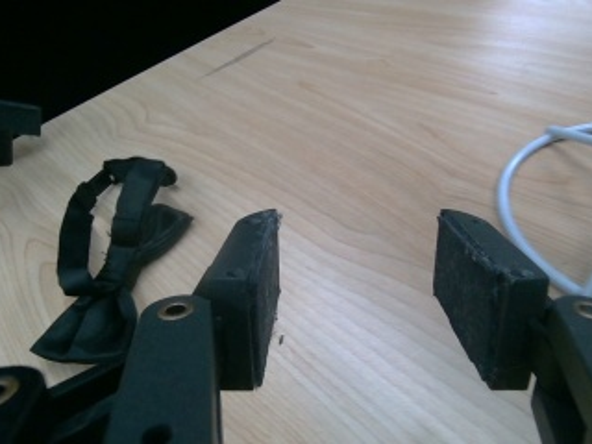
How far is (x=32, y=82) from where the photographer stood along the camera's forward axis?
504mm

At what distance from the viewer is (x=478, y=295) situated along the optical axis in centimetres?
7.6

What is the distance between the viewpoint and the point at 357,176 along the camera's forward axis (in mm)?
239

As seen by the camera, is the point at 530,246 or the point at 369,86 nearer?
the point at 530,246

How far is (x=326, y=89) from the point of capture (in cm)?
31.4

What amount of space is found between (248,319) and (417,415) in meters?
0.104

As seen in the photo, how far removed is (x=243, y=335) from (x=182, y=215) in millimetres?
171

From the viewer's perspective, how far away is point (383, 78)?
30.9 cm

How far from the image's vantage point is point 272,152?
10.71 inches

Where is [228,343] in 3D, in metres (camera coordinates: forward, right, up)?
(0.075, -0.012, -0.022)

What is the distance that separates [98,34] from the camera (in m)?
0.552

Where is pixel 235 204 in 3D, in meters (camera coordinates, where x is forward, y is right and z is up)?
(0.245, -0.036, 0.011)

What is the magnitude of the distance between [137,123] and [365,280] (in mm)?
244

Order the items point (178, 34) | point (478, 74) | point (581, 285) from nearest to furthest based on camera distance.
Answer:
point (581, 285) < point (478, 74) < point (178, 34)

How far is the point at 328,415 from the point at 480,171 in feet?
0.505

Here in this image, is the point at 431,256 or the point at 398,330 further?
the point at 431,256

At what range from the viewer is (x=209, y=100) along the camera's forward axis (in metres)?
0.338

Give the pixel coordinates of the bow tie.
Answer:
(110, 272)
